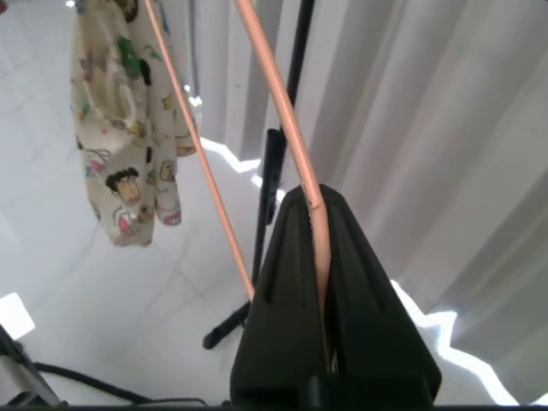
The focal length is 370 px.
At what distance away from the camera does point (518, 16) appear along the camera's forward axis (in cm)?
74.9

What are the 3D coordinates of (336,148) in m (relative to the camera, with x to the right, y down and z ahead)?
(0.222, -0.204, 1.328)

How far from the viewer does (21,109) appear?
5.759 ft

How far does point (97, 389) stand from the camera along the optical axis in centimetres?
104.8

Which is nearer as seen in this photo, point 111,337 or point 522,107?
point 522,107

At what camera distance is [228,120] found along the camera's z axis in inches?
64.91

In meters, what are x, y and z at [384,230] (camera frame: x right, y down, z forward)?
(0.382, 0.084, 1.281)

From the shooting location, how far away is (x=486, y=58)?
32.62 inches

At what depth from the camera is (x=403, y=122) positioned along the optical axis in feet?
3.501

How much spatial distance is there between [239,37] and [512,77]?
90.6 centimetres

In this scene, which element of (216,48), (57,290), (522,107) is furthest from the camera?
(216,48)

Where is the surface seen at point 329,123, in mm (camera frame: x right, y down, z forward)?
(186, -277, 1250)

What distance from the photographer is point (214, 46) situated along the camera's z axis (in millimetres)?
1494

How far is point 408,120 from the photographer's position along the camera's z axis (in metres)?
1.052

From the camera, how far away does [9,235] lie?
4.367 feet

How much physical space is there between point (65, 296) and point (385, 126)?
1158 millimetres

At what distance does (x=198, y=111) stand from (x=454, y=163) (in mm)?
1261

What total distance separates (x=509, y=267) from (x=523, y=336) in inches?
8.95

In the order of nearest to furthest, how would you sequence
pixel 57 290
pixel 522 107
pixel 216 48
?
pixel 522 107, pixel 57 290, pixel 216 48

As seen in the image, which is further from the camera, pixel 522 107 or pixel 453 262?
pixel 453 262

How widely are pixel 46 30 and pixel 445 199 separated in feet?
7.784

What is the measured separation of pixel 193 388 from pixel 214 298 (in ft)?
0.967

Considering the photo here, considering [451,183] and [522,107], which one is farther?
[451,183]
